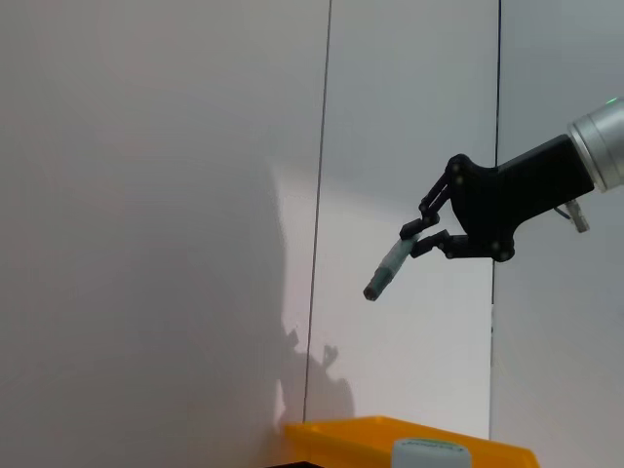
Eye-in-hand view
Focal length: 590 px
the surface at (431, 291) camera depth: 797 mm
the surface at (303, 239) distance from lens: 634 mm
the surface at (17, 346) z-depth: 431 mm
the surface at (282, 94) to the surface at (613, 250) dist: 511 mm
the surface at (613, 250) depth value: 814 mm
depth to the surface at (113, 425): 477 mm
